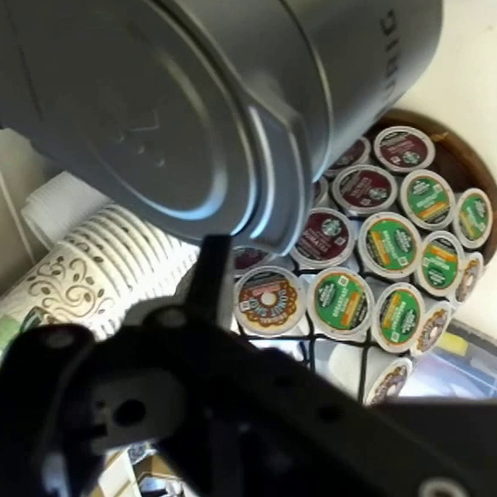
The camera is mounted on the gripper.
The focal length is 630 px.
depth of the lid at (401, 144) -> 52.8 cm.
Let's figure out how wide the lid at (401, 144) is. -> 5.2 cm.
